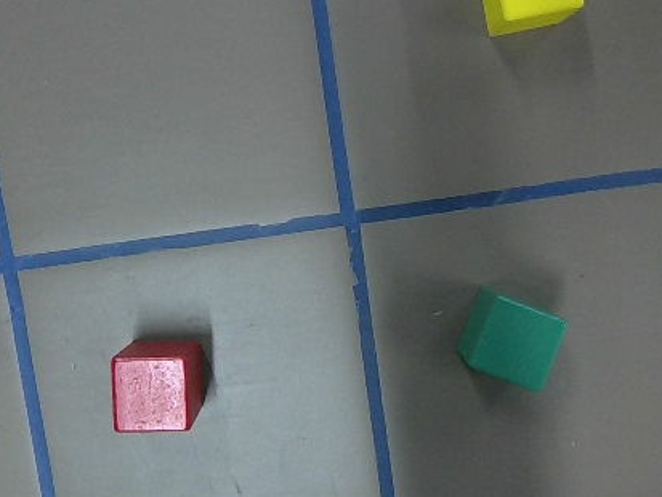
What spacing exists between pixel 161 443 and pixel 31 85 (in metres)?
0.262

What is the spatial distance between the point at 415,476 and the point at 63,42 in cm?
38.5

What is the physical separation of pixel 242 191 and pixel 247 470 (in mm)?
197

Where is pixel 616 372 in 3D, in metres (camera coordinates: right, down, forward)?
(0.199, 0.087, 0.520)

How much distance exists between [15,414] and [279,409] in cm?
18.7

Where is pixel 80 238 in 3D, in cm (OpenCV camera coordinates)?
(-17.2, -0.7, 51.0)

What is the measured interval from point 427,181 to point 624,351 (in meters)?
0.182

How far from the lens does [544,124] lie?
505 millimetres

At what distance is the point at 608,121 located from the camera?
19.91 inches

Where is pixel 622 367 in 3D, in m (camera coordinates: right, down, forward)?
(0.203, 0.083, 0.520)

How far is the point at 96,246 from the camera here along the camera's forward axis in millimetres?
510

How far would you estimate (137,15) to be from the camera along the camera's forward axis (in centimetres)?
49.7

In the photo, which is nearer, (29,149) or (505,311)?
(505,311)

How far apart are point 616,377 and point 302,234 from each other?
0.240 m

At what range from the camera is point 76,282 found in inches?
20.18

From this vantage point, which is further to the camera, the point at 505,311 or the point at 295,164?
the point at 295,164

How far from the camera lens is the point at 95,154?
0.505 metres

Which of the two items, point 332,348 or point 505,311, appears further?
point 332,348

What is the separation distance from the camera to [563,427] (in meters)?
0.523

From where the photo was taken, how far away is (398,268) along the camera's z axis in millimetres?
513

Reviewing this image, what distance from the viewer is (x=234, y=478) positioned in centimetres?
52.5
